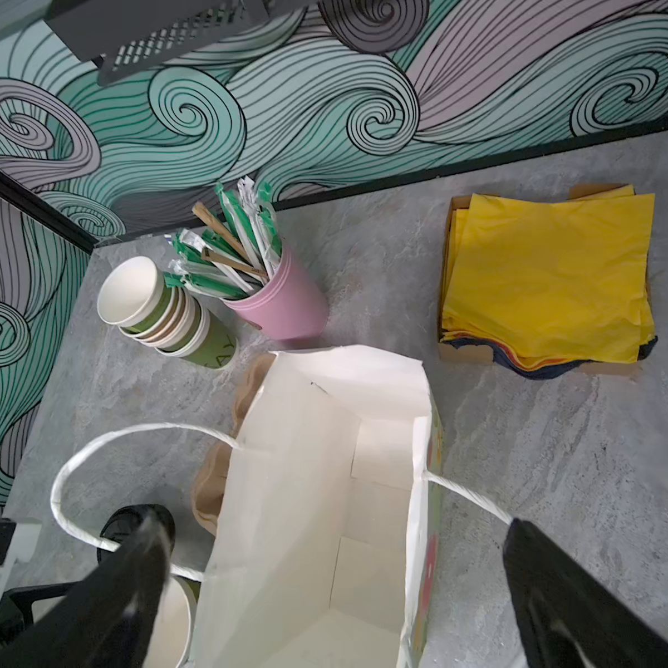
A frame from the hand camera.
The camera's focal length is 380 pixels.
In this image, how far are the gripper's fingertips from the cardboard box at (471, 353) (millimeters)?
About 391 millimetres
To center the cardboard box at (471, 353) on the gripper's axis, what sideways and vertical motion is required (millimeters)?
169 millimetres right, then 139 millimetres down
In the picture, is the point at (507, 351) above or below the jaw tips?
Above
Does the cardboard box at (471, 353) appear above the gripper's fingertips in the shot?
Yes
